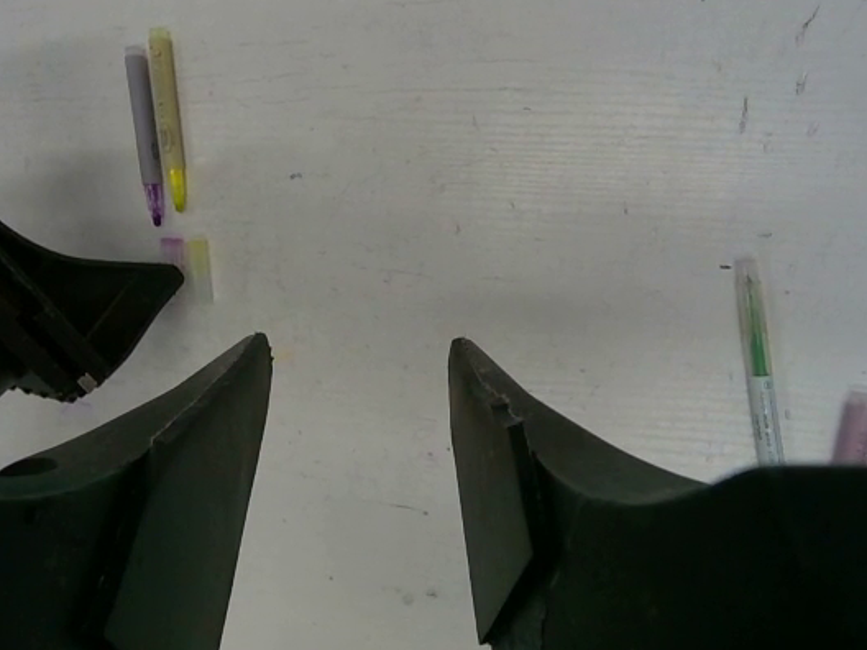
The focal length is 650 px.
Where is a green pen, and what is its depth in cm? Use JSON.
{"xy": [747, 274], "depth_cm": 29.3}
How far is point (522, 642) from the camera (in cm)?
8.0
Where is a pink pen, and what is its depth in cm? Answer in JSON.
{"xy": [861, 417], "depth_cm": 28.4}
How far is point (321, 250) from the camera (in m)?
0.360
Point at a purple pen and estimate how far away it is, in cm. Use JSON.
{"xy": [138, 73], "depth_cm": 37.6}
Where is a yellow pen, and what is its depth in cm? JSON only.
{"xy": [160, 48], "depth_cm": 36.9}
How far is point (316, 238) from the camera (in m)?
0.361
